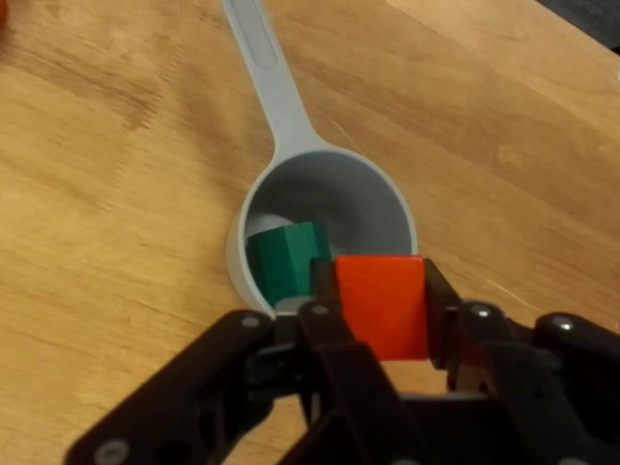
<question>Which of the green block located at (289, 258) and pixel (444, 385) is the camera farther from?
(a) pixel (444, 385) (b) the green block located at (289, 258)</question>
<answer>a</answer>
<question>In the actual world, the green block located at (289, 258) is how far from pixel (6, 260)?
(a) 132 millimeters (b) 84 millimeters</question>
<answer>a</answer>
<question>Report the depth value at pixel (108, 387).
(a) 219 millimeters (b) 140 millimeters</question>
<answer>a</answer>
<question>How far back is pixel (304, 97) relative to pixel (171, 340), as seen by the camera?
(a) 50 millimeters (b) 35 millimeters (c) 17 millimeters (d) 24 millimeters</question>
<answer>a</answer>
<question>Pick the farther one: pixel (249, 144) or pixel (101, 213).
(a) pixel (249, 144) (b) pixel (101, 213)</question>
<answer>a</answer>
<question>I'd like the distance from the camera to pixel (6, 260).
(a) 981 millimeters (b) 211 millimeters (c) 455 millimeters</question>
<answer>b</answer>
